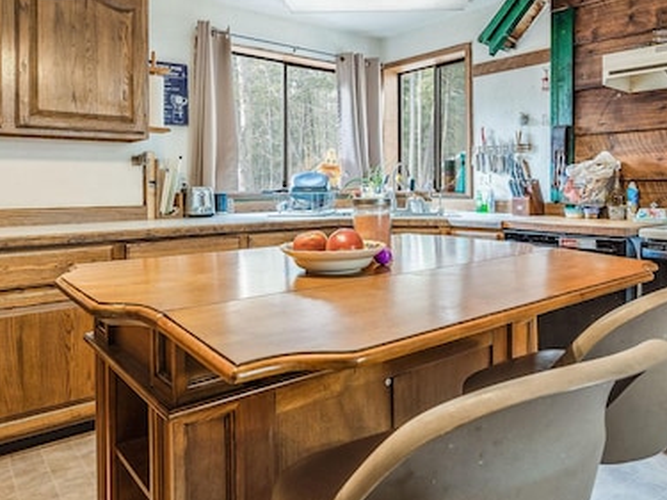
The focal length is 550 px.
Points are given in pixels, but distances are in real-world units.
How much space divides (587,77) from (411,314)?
2.92m

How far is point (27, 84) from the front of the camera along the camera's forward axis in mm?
2719

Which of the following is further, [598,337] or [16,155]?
[16,155]

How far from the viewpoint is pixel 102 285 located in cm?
124

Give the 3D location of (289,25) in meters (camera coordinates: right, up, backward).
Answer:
(-0.34, 1.75, -4.18)

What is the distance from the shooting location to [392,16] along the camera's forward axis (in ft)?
13.3

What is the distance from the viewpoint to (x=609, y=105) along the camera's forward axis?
3.12 metres

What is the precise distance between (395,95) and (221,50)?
162 cm

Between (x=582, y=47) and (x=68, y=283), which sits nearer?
(x=68, y=283)

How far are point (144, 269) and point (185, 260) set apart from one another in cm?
19

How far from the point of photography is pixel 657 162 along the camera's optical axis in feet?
9.58

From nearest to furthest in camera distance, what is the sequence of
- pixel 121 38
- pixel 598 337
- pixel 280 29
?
pixel 598 337, pixel 121 38, pixel 280 29

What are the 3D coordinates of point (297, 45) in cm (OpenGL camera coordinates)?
(-27, 162, -424)

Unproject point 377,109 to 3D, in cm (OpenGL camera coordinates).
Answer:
(39, 123, -466)

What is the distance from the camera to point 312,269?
141 cm

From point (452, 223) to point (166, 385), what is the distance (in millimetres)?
2628

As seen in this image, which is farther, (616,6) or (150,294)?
(616,6)

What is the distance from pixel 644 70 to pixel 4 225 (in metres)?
3.36

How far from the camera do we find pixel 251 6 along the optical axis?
12.7 feet

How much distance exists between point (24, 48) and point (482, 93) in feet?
9.38

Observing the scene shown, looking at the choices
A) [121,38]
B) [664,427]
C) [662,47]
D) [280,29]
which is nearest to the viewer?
[664,427]

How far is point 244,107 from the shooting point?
408 centimetres

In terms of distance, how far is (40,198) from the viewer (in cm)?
309
